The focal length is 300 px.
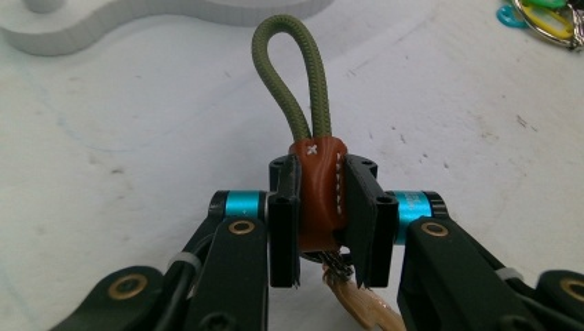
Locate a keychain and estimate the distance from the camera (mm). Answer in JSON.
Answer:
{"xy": [317, 200], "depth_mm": 91}

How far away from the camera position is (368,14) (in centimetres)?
22.7

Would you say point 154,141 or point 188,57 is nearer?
point 154,141

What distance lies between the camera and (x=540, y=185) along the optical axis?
187 millimetres

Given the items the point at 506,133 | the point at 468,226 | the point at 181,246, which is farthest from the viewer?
the point at 506,133

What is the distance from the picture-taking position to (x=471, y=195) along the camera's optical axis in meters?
0.178

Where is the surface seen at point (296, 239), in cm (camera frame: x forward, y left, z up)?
(7.9, -0.1, -1.9)

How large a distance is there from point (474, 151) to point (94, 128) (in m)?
0.228

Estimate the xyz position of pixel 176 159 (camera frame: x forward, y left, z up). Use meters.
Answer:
(0.163, 0.063, 0.003)

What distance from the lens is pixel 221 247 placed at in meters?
0.064

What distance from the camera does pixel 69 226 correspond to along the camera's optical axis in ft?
0.468

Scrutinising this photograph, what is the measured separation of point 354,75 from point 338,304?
142 millimetres

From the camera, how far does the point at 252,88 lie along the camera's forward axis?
0.613 ft

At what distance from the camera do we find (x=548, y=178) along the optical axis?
0.623ft

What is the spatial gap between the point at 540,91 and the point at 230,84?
0.225 metres

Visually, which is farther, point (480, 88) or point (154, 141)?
point (480, 88)

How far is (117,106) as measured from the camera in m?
0.170

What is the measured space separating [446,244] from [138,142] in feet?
0.514
